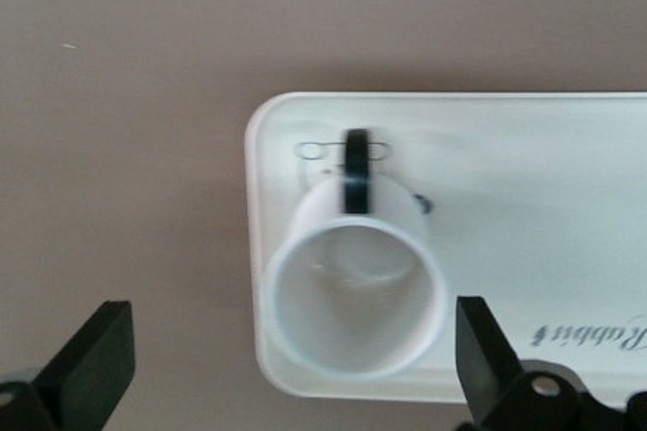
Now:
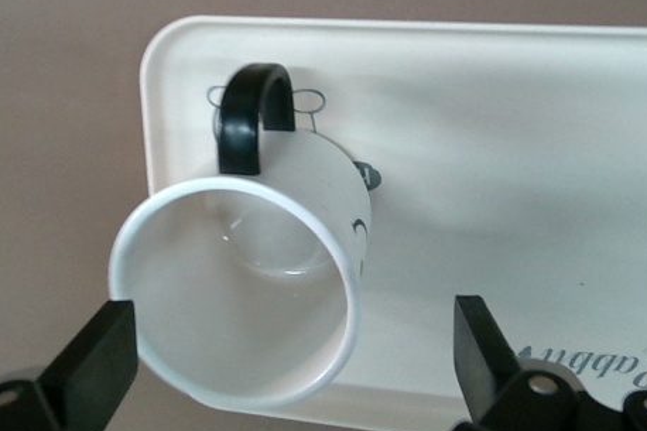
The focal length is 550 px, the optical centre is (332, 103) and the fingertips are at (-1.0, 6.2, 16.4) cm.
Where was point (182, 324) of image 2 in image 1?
[309, 325]
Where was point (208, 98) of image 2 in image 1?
[296, 152]
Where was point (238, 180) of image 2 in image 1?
[362, 218]
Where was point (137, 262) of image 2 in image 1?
[285, 281]
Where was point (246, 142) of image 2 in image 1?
[362, 189]
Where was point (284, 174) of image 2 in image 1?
[387, 211]
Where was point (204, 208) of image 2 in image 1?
[323, 239]
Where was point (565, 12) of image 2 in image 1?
[564, 82]
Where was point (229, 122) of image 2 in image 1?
[351, 176]
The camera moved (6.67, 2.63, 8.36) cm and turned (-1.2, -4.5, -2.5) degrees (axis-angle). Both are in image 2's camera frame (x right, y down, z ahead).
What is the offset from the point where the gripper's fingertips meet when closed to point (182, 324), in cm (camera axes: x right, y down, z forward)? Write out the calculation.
In image 1: (309, 325)
Lens distortion: small
Corrected for the turn = (309, 325) rotated by (1.2, 4.5, 2.5) degrees = (343, 311)
Parallax in x = 343 - 182 = 161 px
Pixels from centre = 343 - 332 = 11 px
Depth = (focal length * move right - pixels from centre * move ahead) / parallax = (550 * 6.67 - 11 * 8.36) / 161 = (3668.5 - 91.96) / 161 = 3576.54 / 161 = 22.2 cm
Right of the camera = (x - centre x) * depth / focal length = (182 - 332) * 22.2 / 550 = -6.1 cm
Down from the camera = (y - centre y) * depth / focal length = (324 - 103) * 22.2 / 550 = 8.9 cm
From the fingertips = (right, down, depth) - fingertips = (-6.1, 8.9, 22.2) - (-1.0, 6.2, 16.4) = (-5.1, 2.7, 5.8) cm
Between the fingers? no
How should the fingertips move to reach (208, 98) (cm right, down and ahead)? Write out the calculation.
In image 1: (296, 152)
Lens distortion: small
Corrected for the turn = (296, 152) rotated by (1.2, 4.5, 2.5) degrees = (337, 140)
Parallax in x = 337 - 208 = 129 px
Pixels from centre = 337 - 332 = 5 px
Depth = (focal length * move right - pixels from centre * move ahead) / parallax = (550 * 6.67 - 5 * 8.36) / 129 = (3668.5 - 41.8) / 129 = 3626.7 / 129 = 28.1 cm
Right of the camera = (x - centre x) * depth / focal length = (208 - 332) * 28.1 / 550 = -6.3 cm
Down from the camera = (y - centre y) * depth / focal length = (98 - 103) * 28.1 / 550 = -0.3 cm
From the fingertips = (right, down, depth) - fingertips = (-6.3, -0.3, 28.1) - (-1.0, 6.2, 16.4) = (-5.3, -6.5, 11.7) cm
Between the fingers? no
